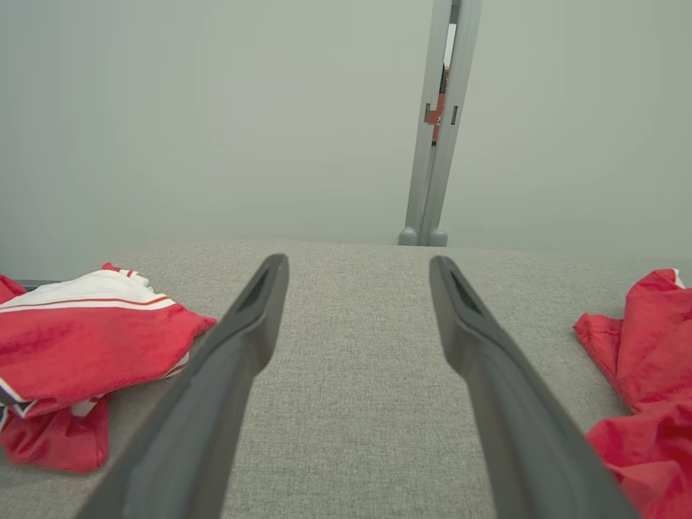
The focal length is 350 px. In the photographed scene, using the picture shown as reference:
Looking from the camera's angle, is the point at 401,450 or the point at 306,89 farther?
the point at 306,89

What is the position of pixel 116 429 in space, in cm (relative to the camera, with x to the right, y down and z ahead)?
(-14.0, 10.4, 21.3)

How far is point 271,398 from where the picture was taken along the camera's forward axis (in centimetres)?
23.5

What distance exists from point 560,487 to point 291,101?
68.8 centimetres

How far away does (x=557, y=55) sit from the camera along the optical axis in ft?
2.005

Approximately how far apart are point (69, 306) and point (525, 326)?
34.5cm

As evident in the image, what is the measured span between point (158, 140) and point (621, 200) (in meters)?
0.974

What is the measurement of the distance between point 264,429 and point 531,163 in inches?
28.30

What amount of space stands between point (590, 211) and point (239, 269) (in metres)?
0.769

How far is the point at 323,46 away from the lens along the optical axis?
599 mm

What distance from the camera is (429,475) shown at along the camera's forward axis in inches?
7.82

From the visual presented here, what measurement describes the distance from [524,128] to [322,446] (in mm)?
693

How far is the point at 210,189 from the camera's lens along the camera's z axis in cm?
72.5

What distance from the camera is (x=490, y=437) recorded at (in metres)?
0.068

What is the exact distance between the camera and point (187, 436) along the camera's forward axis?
0.189ft

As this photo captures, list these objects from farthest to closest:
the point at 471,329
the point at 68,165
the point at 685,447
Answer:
the point at 68,165
the point at 685,447
the point at 471,329

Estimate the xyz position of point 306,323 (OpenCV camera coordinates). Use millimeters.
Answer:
(-33, 53, 298)

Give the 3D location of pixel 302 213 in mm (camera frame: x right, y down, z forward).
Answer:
(-93, -99, 757)

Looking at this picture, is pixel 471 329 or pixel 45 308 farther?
pixel 45 308

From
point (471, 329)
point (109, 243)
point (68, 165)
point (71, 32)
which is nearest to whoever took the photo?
point (471, 329)

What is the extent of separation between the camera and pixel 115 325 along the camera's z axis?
22.7cm

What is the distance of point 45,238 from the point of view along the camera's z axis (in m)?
0.769
